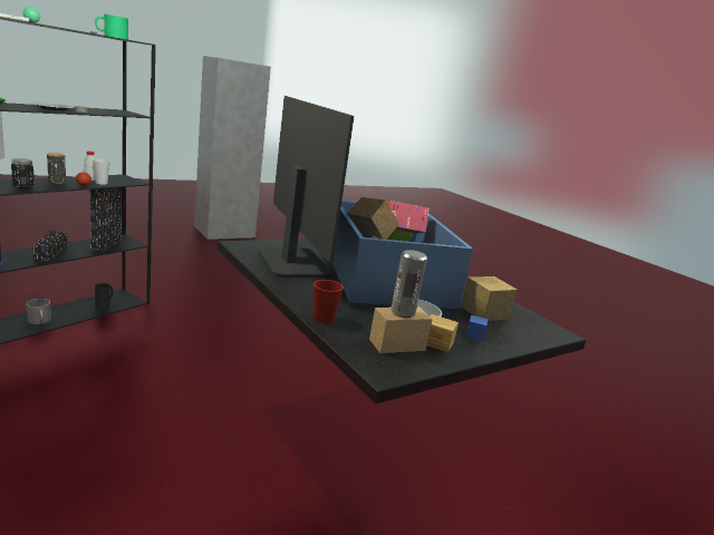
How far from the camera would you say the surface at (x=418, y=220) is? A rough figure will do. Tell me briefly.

The camera is 151 centimetres from the surface at (x=418, y=220).

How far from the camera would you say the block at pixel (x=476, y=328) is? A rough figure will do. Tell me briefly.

The camera is 120 centimetres from the block at pixel (x=476, y=328).

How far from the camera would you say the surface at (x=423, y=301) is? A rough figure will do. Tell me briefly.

The camera is 129 centimetres from the surface at (x=423, y=301).

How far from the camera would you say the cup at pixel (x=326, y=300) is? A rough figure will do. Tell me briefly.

The camera is 114 centimetres from the cup at pixel (x=326, y=300).

